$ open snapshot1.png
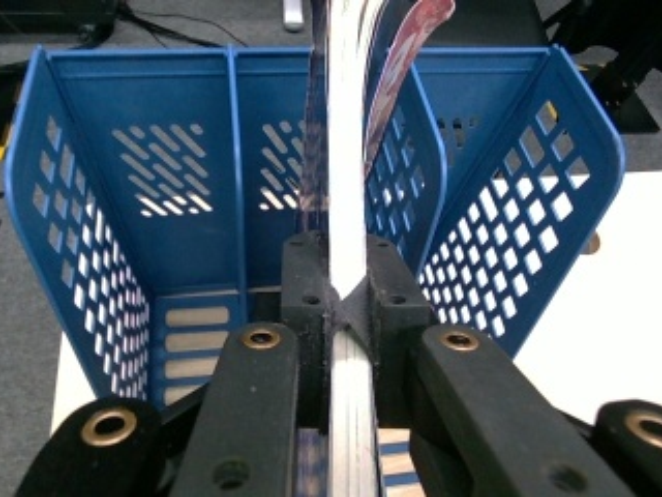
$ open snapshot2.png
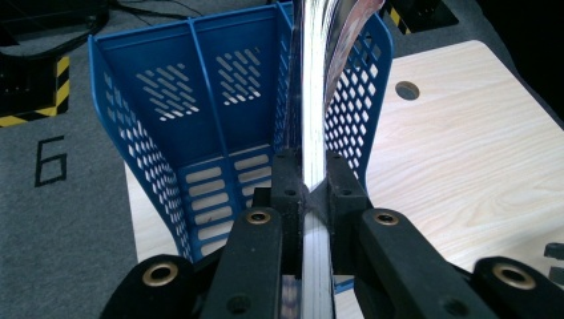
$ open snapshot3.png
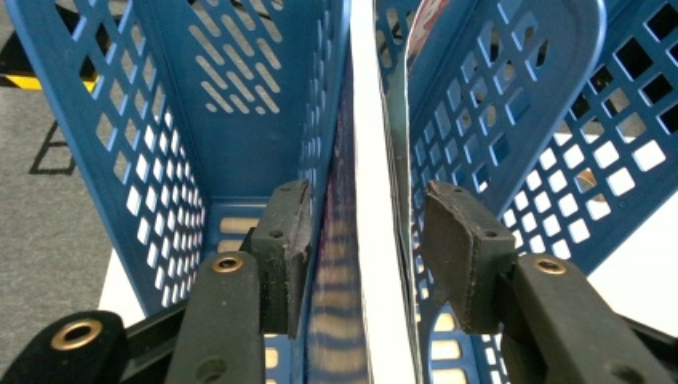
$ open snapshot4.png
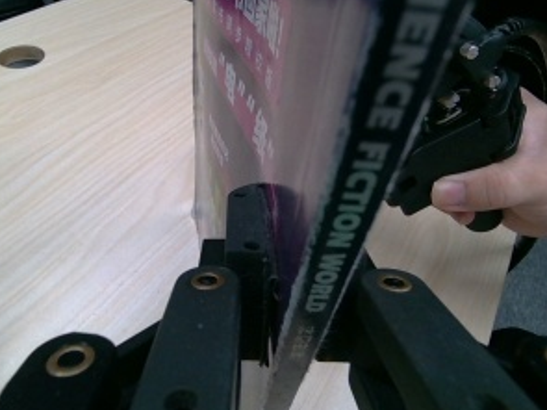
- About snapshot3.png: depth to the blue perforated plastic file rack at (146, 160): 17.2 centimeters
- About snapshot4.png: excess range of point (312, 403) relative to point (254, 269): 15.7 centimeters
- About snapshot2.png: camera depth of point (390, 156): 51.6 centimeters
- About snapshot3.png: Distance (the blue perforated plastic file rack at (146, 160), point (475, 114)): 16.9 centimeters
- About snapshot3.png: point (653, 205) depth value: 17.0 centimeters
